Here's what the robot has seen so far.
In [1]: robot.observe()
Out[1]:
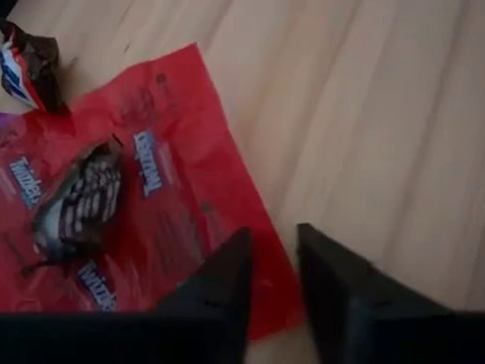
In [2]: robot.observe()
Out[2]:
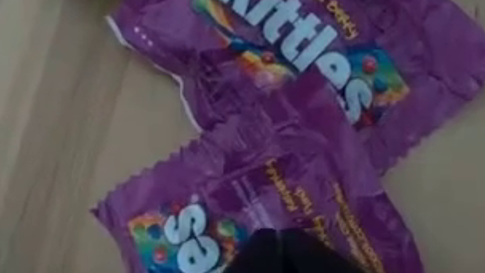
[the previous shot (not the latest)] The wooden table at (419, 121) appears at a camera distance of 9cm.
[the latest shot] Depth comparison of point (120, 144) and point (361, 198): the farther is point (120, 144).
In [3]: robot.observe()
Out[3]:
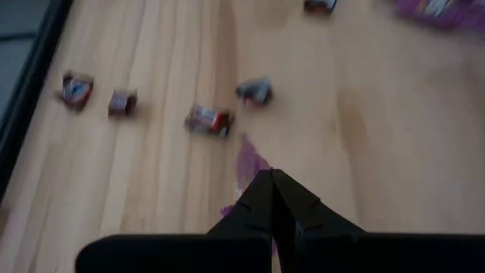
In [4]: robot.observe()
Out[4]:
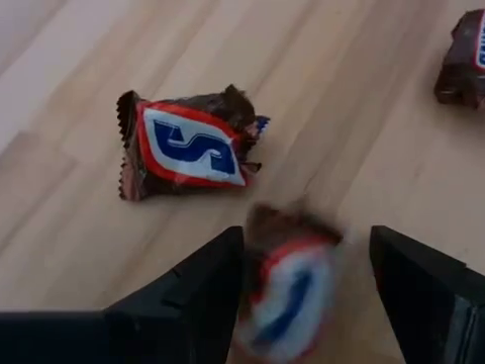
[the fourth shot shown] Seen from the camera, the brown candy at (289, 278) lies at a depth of 9cm.
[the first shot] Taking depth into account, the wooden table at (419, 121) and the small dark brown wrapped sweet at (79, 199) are 10cm apart.
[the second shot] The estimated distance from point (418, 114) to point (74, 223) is 10cm.
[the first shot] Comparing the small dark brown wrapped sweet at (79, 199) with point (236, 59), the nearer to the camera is the small dark brown wrapped sweet at (79, 199).
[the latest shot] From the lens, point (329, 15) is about 14cm away.
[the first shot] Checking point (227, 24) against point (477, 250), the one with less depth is point (477, 250).
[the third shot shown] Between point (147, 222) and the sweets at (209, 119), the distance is 12cm.
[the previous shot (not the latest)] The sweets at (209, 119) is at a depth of 26cm.
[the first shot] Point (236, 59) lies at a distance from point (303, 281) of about 8cm.
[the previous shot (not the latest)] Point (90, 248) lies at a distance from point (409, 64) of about 32cm.
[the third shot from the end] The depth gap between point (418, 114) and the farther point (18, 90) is 2cm.
